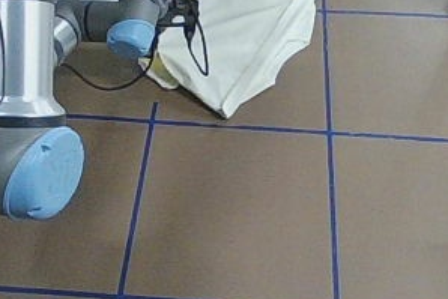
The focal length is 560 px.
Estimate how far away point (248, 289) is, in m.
1.03
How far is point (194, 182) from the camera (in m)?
1.16
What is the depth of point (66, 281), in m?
1.04
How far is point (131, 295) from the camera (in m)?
1.02
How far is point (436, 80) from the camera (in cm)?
132.3
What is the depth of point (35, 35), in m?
0.65
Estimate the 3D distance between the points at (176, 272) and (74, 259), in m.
0.20
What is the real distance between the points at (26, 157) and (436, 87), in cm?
100.3
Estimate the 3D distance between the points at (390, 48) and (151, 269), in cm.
80.2
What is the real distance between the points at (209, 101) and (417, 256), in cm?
54.6
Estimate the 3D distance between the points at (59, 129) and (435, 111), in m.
0.91
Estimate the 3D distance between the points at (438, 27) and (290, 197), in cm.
64.4
